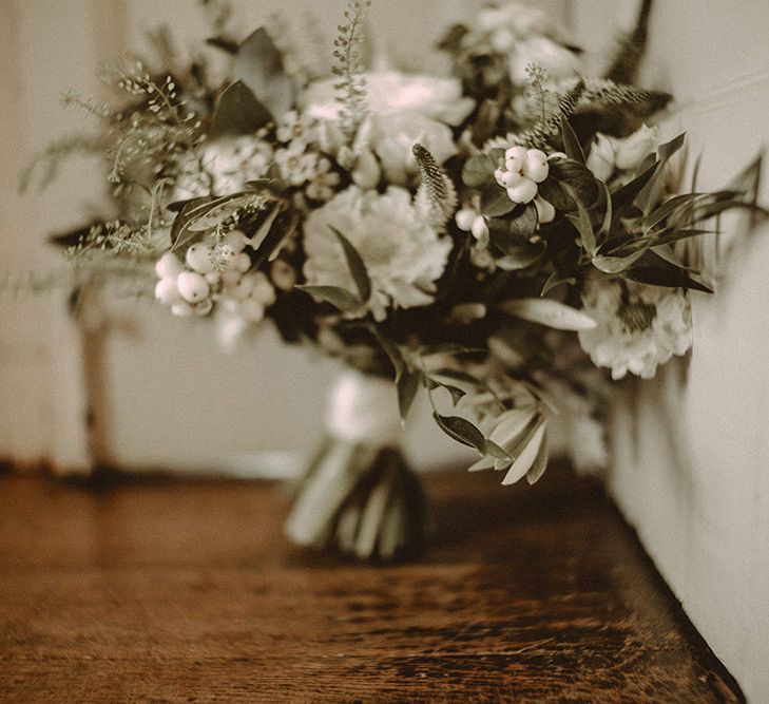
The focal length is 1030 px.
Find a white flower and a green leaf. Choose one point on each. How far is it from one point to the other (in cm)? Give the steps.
White flower: at (395, 96), depth ≈ 60.1 cm
Green leaf: at (549, 314), depth ≈ 58.9 cm
Offset across the image ≈ 15.5 cm
Depth offset = 60.1 − 58.9 = 1.2 cm
Straight-line distance = √(offset across the image² + depth offset²) = √(15.5² + 1.2²) = 15.5 cm
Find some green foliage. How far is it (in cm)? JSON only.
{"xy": [264, 76], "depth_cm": 59.5}
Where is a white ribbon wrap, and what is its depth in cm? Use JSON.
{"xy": [364, 410], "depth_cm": 70.2}
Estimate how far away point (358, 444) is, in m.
0.703
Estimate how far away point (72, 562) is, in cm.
70.5
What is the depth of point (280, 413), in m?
0.883
